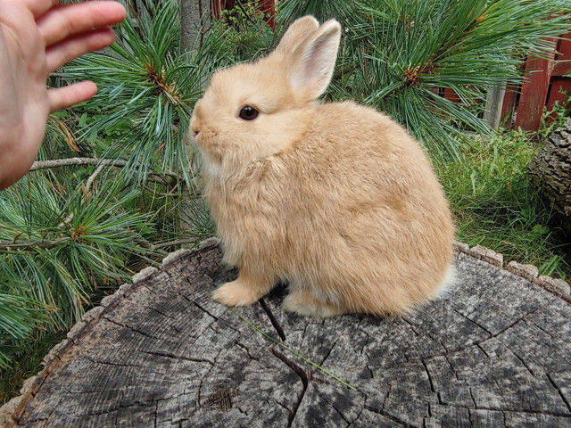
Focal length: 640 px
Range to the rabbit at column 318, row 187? The depth is 375 mm.
